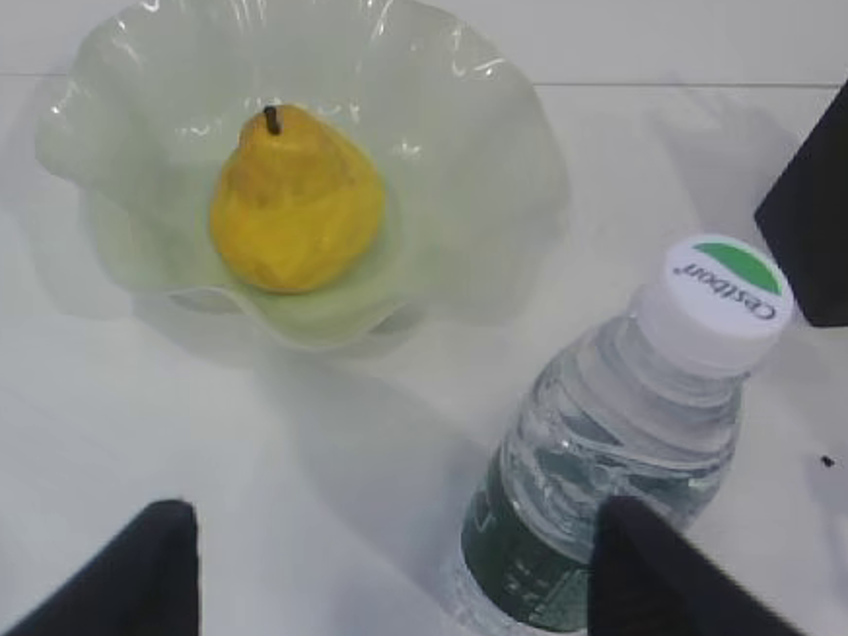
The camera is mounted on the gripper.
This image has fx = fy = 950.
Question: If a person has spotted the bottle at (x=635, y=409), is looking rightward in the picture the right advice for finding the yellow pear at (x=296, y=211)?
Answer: no

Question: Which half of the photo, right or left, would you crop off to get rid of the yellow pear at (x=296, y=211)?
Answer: left

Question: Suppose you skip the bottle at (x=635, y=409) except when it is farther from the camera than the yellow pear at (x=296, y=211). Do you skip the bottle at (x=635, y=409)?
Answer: yes

